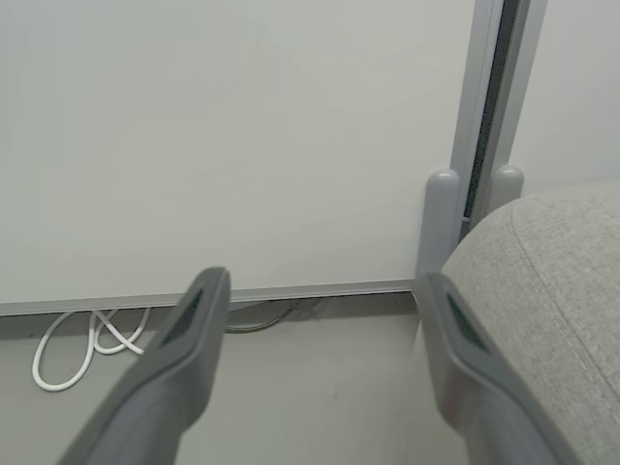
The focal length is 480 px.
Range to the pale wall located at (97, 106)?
0.495 m

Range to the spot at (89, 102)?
0.492 m

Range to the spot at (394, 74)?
0.498 m

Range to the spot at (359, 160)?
0.546 m

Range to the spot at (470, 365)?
0.076 m

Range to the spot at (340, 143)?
0.533 m

